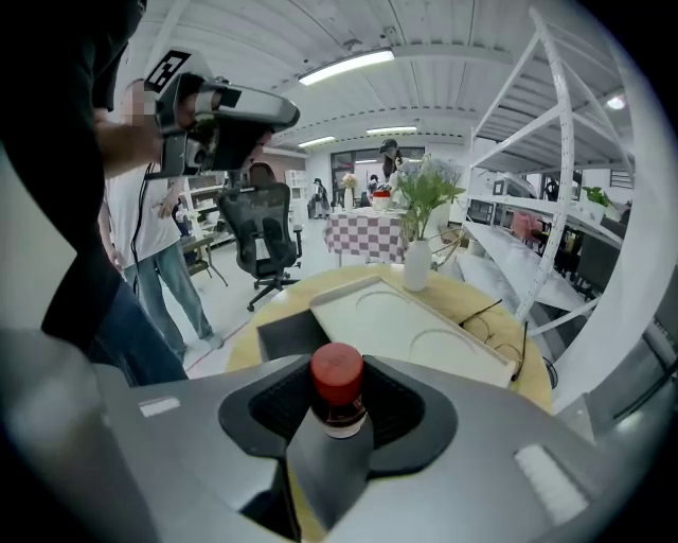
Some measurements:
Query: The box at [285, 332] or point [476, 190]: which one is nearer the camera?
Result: It's the box at [285, 332].
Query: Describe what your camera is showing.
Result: My gripper is around a small red-capped bottle in front of a round wooden table with a light tray and a vase of flowers, in a bright workspace with people, an office chair and white metal shelving.
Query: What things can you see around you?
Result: I can see a small bottle, a round table, a tray, a vase of flowers, an office chair, metal shelves, a checked tablecloth and some people.
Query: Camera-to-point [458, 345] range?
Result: That's 15.1cm.
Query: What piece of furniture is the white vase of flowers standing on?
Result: The white vase is standing on the round wooden table.
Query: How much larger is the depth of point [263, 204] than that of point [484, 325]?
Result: Just about 72.4cm.
